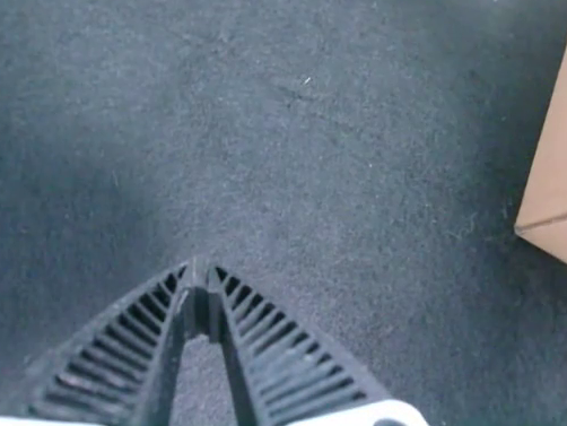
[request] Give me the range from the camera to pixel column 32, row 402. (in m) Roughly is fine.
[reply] 0.08
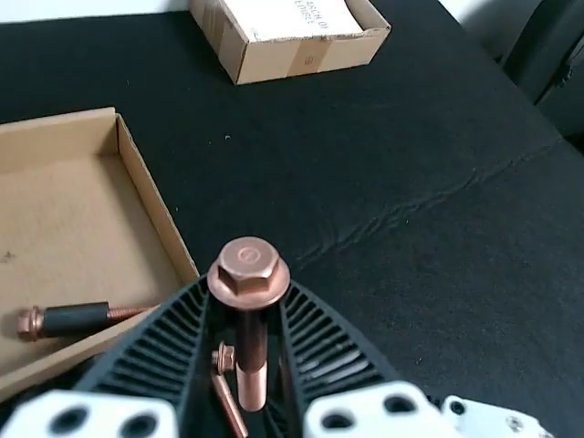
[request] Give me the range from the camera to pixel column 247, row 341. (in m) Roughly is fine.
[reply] 0.11
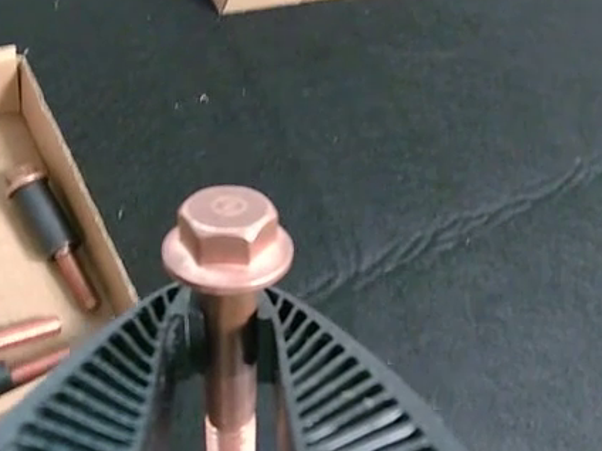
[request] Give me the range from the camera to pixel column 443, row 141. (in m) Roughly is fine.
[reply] 0.41
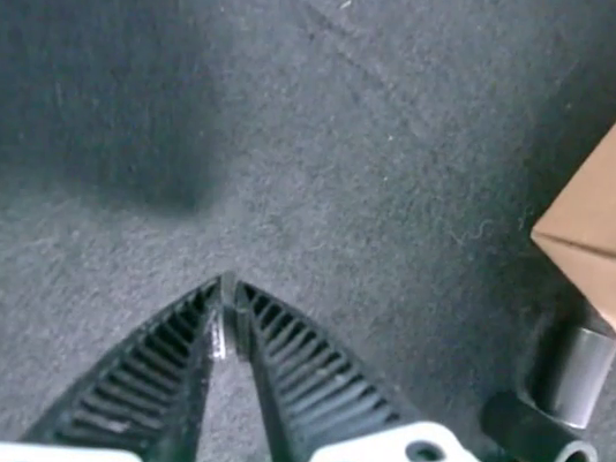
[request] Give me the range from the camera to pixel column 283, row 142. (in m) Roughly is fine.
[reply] 0.15
